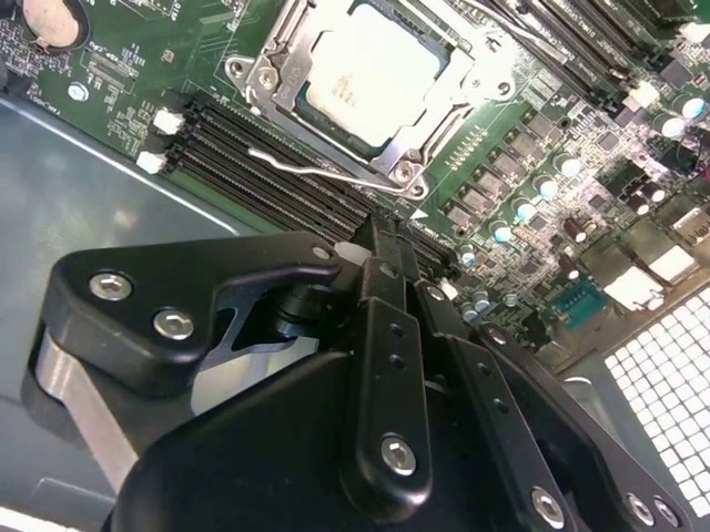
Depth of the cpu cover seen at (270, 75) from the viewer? 17.5cm
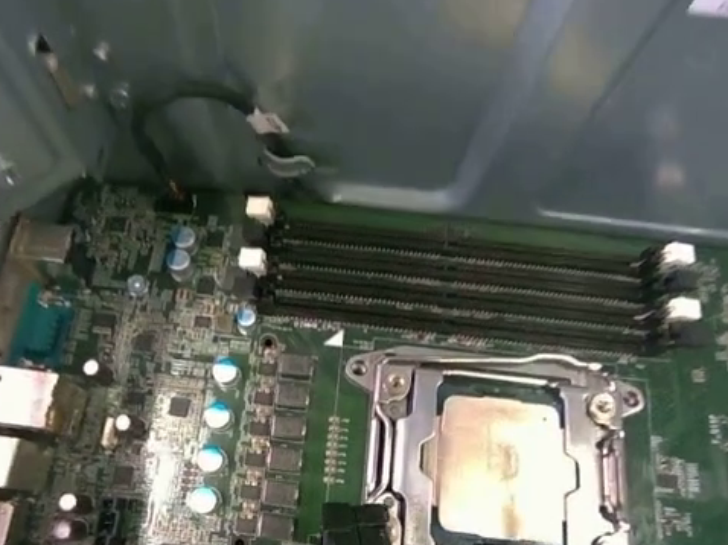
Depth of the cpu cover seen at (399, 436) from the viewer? 19.5cm
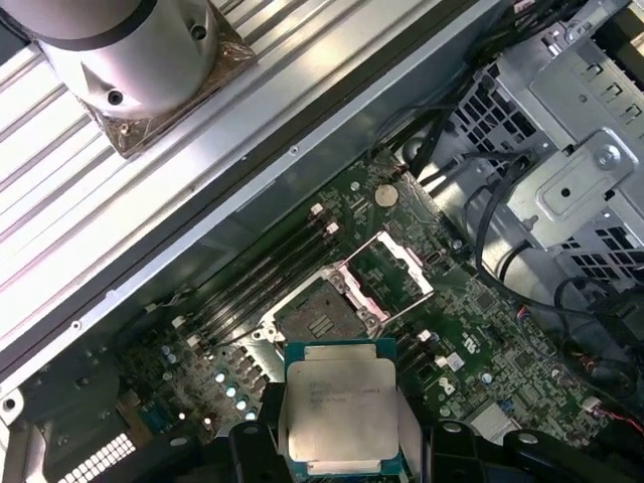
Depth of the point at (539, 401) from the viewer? 33.1cm
